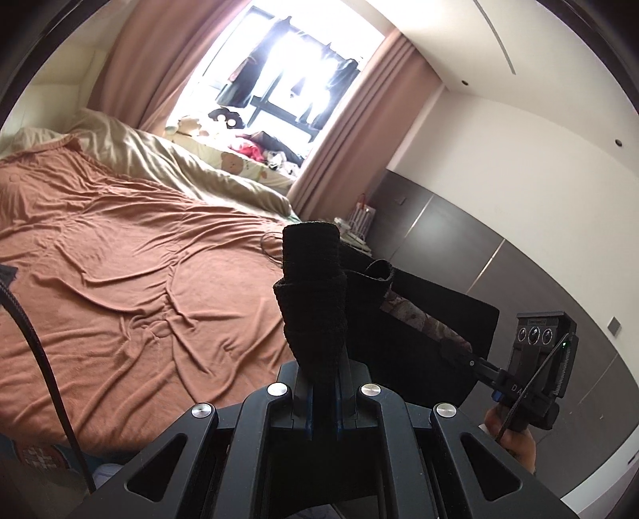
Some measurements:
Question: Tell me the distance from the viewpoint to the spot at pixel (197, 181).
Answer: 1.10 m

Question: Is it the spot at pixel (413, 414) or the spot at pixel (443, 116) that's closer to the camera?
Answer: the spot at pixel (413, 414)

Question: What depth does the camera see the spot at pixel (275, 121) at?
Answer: 2.03 m

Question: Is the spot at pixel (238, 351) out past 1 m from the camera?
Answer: no

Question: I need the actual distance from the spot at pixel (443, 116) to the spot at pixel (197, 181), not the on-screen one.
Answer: 2.07 m

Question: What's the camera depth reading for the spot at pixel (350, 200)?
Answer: 1.99 m

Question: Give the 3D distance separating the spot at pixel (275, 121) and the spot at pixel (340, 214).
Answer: 1.17 m

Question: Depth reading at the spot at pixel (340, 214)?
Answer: 2.03 m

